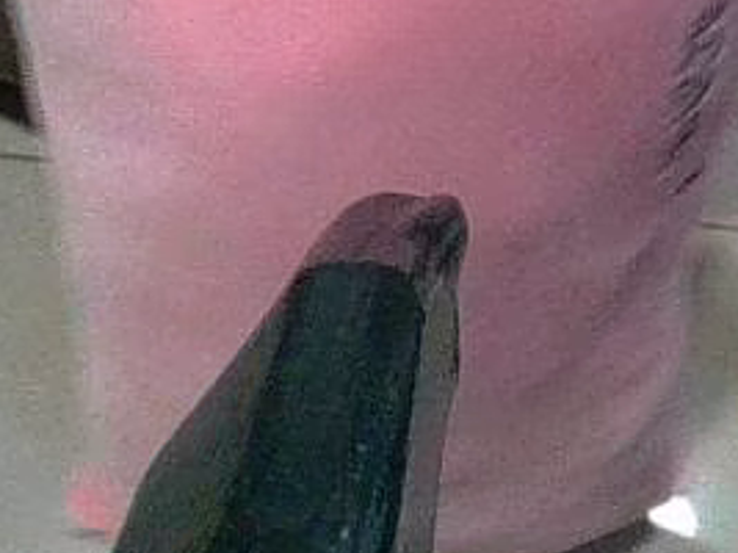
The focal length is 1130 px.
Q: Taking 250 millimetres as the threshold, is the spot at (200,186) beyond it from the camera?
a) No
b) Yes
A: b
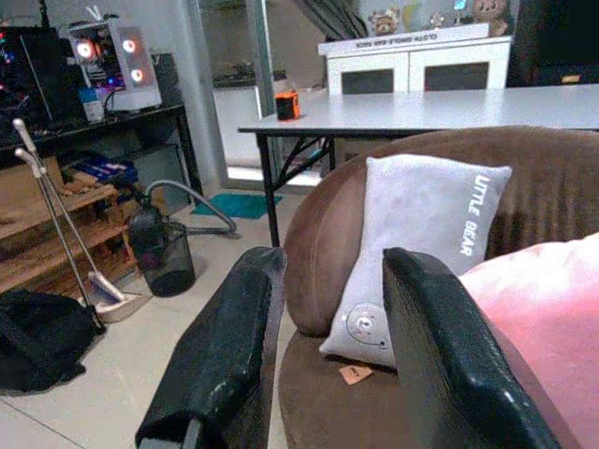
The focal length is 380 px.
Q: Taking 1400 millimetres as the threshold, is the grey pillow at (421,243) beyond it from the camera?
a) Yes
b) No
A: b
